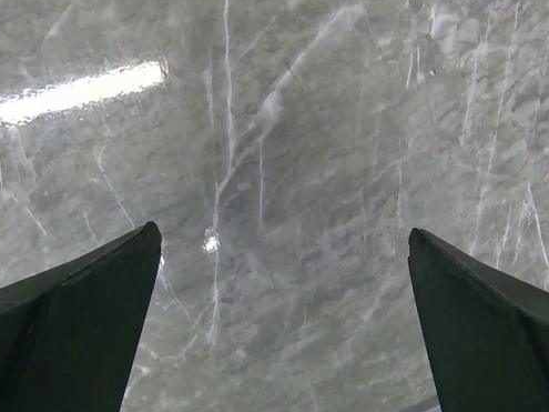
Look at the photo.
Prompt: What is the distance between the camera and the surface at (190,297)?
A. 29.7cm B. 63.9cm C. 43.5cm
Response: A

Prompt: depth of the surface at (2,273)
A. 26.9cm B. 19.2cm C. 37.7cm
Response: A

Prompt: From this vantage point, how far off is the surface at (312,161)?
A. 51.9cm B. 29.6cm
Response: B

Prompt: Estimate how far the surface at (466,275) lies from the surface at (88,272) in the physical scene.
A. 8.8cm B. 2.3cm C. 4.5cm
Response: A

